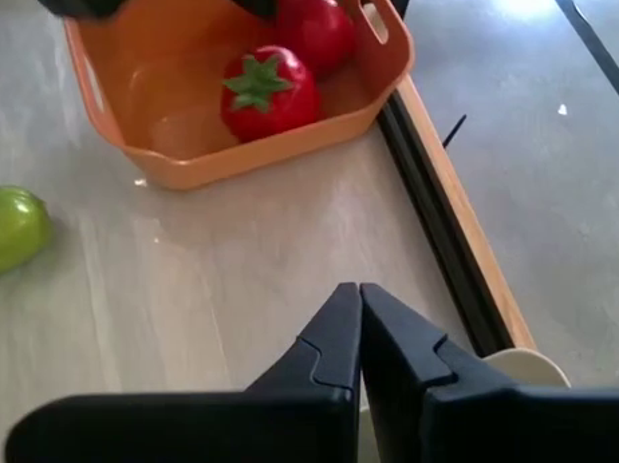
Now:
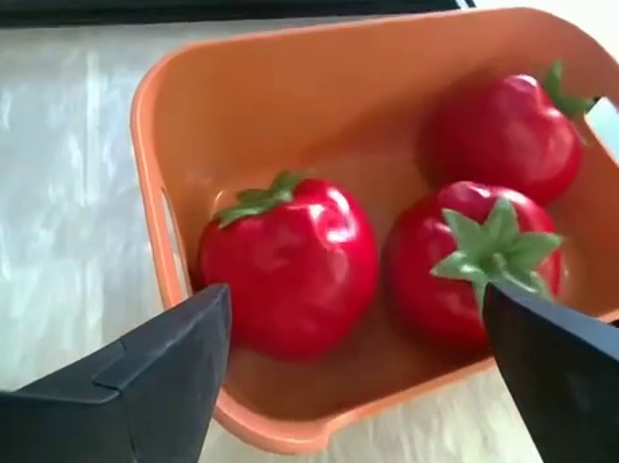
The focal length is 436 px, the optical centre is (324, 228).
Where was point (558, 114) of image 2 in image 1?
[326, 1]
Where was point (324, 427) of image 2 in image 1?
[168, 154]
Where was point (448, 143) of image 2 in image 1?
[272, 29]
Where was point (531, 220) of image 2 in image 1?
[296, 61]
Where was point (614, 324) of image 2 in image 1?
[389, 136]
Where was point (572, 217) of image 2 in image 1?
[358, 71]
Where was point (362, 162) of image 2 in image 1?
[226, 50]
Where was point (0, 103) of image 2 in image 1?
out of view
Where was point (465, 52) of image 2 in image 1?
out of view
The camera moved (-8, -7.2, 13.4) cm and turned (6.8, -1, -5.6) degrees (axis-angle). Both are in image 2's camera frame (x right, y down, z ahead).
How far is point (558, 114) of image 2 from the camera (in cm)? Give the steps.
Same point in image 1: (326, 1)
Lens distortion: small
Corrected for the turn = (326, 1) rotated by (-6.8, 1, 5.6) degrees = (352, 65)
Shift in x = 352 − 558 = -206 px
Pixels from centre = 352 − 324 = 28 px
Depth = (focal length × move right − pixels from centre × move ahead) / shift = (436 × (-8) − 28 × 13.4) / (-206) = (-3488 − 375.2) / (-206) = -3863.2 / (-206) = 18.8 cm
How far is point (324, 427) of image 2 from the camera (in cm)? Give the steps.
Same point in image 1: (168, 154)
Lens distortion: small
Corrected for the turn = (168, 154) rotated by (-6.8, 1, 5.6) degrees = (184, 193)
Shift in y = 193 − 427 = -234 px
Pixels from centre = 193 − 228 = -35 px
Depth = (focal length × move down − pixels from centre × move ahead) / shift = (436 × (-7.2) − (-35) × 13.4) / (-234) = (-3139.2 − (-469)) / (-234) = -2670.2 / (-234) = 11.4 cm
